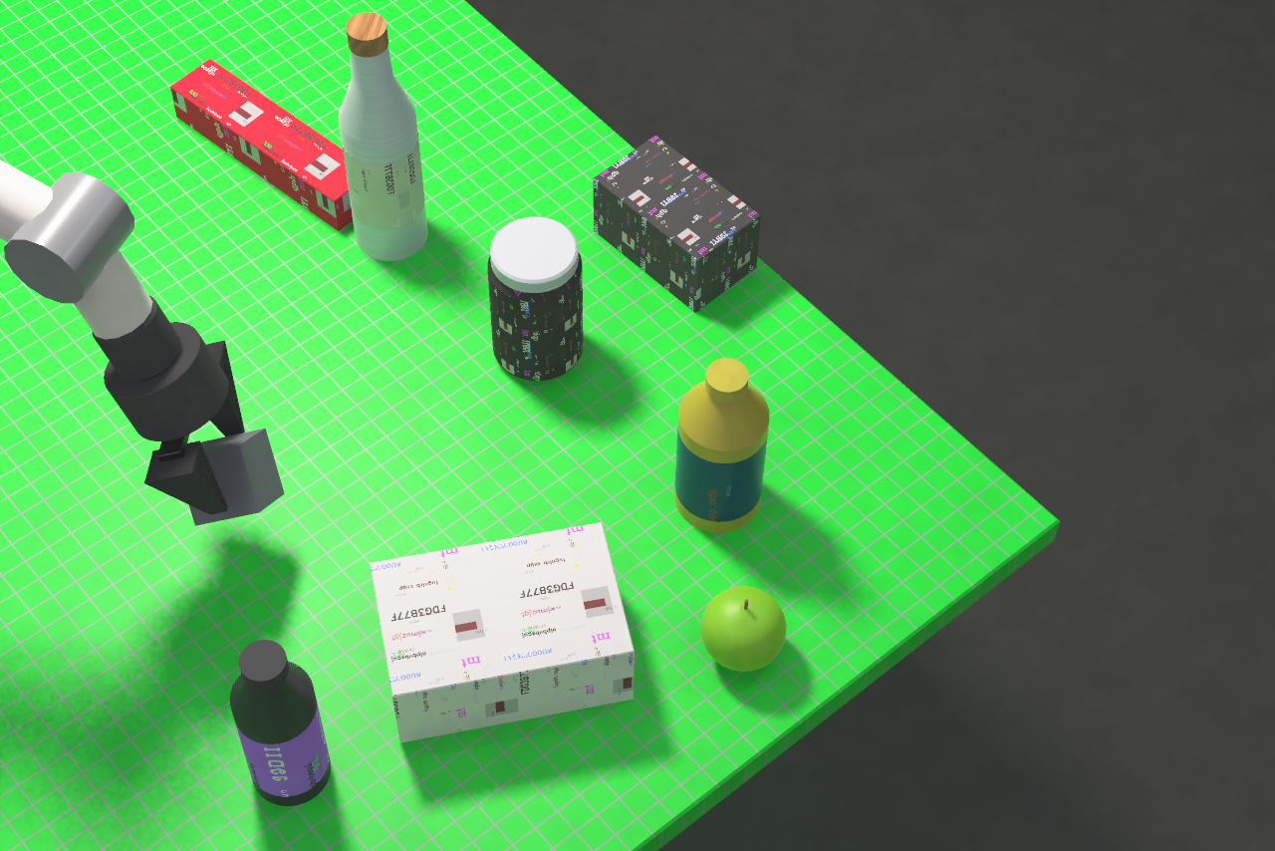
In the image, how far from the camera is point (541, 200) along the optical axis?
69.46 inches

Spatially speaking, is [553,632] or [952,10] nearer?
[553,632]

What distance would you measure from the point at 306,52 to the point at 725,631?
28.13 inches

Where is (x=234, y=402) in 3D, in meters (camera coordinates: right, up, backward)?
(-0.288, 0.017, -1.502)

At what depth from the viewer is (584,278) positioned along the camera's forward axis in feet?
5.626

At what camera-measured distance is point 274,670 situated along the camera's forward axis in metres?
1.324

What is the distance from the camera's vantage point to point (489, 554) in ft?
4.845

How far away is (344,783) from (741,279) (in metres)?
0.537

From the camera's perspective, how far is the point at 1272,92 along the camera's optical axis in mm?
2712

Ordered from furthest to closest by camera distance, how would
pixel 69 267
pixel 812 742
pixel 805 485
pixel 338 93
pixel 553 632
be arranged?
pixel 812 742
pixel 338 93
pixel 805 485
pixel 553 632
pixel 69 267

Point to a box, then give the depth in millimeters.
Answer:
(675, 223), 1664 millimeters

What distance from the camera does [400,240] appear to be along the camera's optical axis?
1.706 meters

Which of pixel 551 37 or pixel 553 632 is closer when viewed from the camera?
pixel 553 632

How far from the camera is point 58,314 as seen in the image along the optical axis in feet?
5.530

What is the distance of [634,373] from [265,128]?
1.260 ft

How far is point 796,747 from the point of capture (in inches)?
84.57

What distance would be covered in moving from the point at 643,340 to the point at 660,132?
1.023 m

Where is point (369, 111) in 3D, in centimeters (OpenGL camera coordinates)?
(-20.4, 23.8, -159.6)
